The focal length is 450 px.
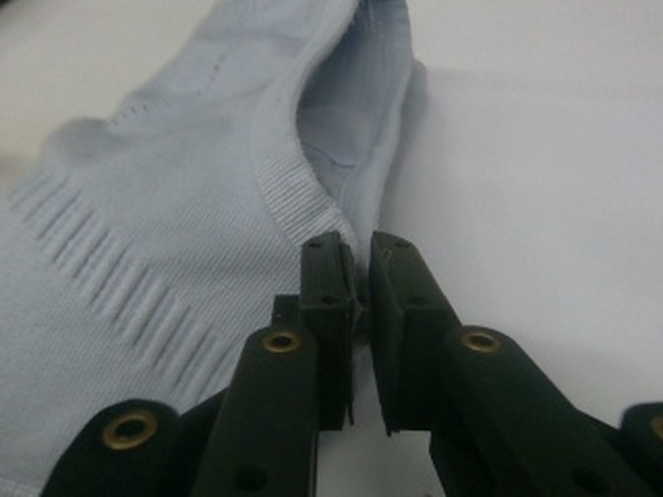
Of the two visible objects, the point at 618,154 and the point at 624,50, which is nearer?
the point at 618,154

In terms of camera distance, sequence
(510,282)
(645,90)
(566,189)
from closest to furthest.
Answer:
(510,282) → (566,189) → (645,90)

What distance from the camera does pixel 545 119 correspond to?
0.782ft

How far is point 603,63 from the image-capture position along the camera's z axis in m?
0.259

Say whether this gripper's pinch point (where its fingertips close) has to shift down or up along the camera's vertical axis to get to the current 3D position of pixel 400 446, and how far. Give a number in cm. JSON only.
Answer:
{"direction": "down", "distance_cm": 6.0}

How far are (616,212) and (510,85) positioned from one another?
96 mm

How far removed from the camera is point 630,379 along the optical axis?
0.161m

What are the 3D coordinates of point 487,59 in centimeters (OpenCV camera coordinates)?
(9.3, -11.3, 27.2)

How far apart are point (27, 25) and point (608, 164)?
440 millimetres

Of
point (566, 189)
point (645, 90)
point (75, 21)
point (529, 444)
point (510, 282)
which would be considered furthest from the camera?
point (75, 21)

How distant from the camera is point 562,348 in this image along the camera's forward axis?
17.0 centimetres

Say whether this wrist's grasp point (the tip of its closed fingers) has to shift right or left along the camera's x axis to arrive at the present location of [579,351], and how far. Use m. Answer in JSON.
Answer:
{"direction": "right", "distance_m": 0.087}

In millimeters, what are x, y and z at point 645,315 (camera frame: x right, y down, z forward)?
(118, 25, 173)

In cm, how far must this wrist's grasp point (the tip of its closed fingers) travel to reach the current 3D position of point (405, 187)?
12.0

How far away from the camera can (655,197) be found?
0.666 feet

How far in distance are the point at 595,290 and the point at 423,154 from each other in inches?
3.96

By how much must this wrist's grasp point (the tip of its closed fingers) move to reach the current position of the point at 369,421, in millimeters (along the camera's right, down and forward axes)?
(10, 54, 50)

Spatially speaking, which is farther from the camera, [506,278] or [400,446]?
[506,278]

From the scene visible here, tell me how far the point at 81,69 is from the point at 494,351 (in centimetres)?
35.0

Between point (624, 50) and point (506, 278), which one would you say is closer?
point (506, 278)

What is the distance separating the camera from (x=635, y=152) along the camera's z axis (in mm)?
219

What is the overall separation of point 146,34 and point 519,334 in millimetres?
330

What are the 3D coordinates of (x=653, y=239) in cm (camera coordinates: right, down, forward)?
(13.3, -0.4, 19.1)

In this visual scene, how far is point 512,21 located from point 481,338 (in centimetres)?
28.4

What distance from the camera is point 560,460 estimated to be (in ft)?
0.164

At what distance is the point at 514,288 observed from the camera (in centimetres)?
18.6

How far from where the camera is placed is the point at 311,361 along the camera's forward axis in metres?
0.067
